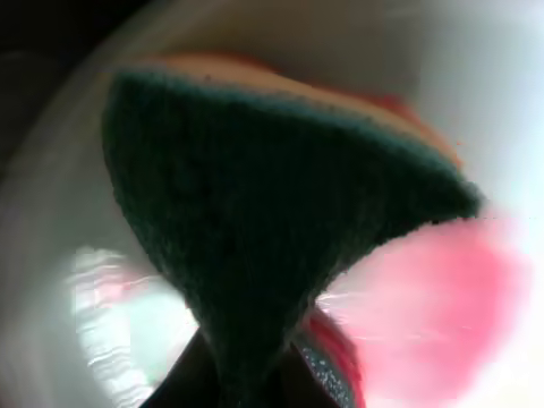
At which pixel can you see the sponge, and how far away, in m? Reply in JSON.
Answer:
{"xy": [262, 194], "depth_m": 0.071}

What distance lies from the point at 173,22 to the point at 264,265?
56 millimetres

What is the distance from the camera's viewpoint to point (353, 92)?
0.297ft

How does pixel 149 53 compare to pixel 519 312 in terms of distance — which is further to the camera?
pixel 519 312

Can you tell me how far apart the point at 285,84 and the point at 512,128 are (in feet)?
0.194

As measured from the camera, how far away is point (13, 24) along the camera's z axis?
70mm

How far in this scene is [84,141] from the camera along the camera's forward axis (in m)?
0.086

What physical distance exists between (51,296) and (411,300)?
0.109 metres

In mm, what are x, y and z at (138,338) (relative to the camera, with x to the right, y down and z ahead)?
(-41, 41, 109)

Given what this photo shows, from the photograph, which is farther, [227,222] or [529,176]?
[529,176]

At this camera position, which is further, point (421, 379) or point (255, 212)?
point (421, 379)

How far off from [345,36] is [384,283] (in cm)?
7.0

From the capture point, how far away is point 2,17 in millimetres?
70

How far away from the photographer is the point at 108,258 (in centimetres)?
10.0

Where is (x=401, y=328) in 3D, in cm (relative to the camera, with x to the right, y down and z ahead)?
(4.1, 4.0, 12.2)

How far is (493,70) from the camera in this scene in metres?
0.091

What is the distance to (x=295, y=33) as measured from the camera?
0.083 metres

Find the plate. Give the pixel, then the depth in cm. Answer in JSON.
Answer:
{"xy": [523, 102], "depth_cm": 9.3}

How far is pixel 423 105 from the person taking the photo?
94mm
